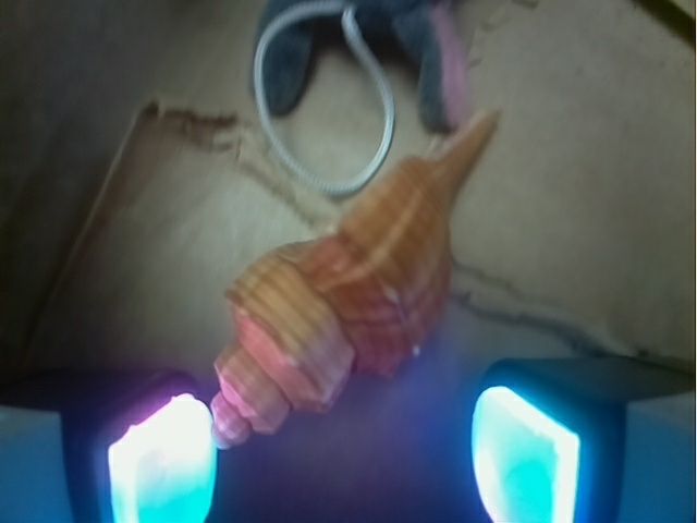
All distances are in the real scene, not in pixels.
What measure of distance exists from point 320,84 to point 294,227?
0.126ft

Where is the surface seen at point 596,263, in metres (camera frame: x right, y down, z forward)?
(0.060, -0.001, 0.078)

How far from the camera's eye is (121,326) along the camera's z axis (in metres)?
0.09

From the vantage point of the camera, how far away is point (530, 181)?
8.2 centimetres

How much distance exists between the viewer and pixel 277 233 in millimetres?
87

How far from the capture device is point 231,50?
0.09 metres

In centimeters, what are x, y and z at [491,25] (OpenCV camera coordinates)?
(4.2, -6.3, 8.9)

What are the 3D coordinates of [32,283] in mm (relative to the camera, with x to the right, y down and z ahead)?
(-80, 5, 90)

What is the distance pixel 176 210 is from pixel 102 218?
0.02 metres

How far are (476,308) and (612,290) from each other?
31mm

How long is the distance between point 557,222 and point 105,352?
11.4cm

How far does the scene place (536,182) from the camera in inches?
3.21

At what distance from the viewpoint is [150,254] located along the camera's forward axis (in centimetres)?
8.9

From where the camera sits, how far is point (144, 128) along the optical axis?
0.297ft

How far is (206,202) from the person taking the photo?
90 millimetres

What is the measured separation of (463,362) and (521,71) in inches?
2.89

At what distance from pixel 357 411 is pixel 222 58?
0.314 feet

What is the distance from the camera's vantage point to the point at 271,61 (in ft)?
0.27
